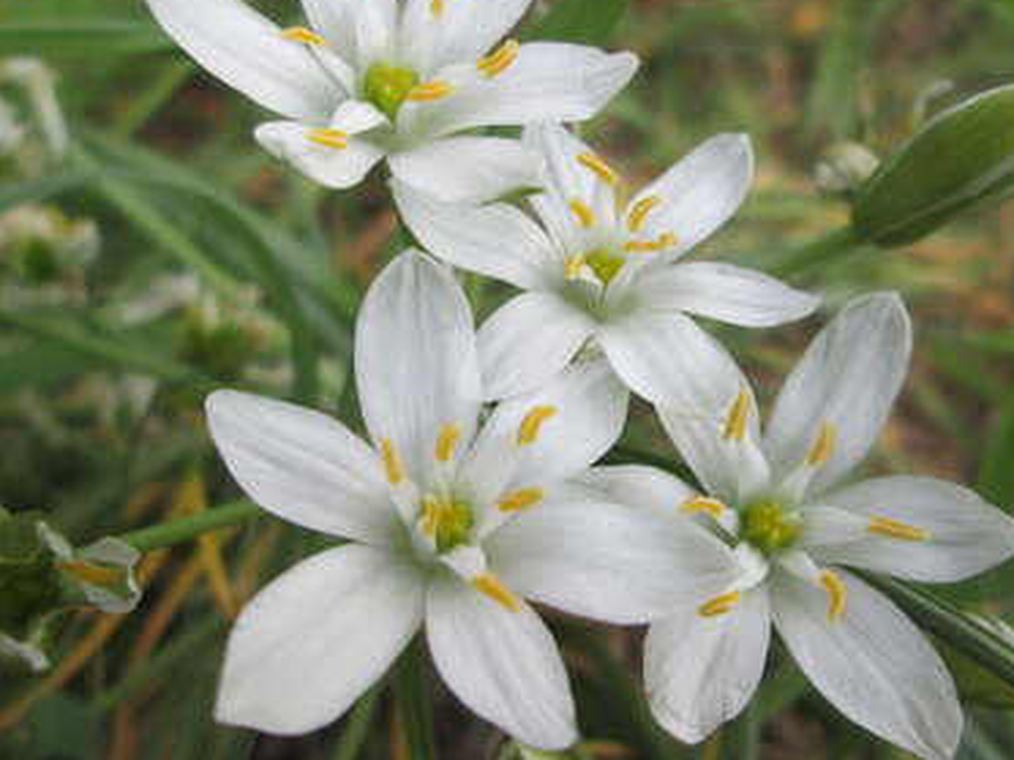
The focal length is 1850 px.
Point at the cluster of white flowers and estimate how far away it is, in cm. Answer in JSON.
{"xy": [554, 380], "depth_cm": 14.0}
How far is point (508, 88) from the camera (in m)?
0.147
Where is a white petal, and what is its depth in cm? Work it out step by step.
Location: (609, 562)
Endpoints: (486, 548), (737, 573)
Size in pixels = √((737 - 486)² + (573 - 548)²) = 252 px
Real size ≈ 1.8 cm
Depth = focal length · real size / size in pixels = 1850 · 1.8 / 252 = 13.2 cm
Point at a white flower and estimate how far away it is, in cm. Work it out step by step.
Location: (442, 529)
Endpoints: (252, 497), (715, 540)
Size in pixels = √((715 - 252)² + (540 - 497)²) = 465 px
Real size ≈ 3.4 cm
Depth = focal length · real size / size in pixels = 1850 · 3.4 / 465 = 13.5 cm
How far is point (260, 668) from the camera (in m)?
0.125
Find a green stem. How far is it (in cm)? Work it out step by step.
Location: (192, 527)
Endpoints: (126, 543), (263, 510)
Size in pixels = √((263 - 126)² + (543 - 510)²) = 141 px
Real size ≈ 1.1 cm
Depth = focal length · real size / size in pixels = 1850 · 1.1 / 141 = 14.4 cm
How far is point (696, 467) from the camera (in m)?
0.148
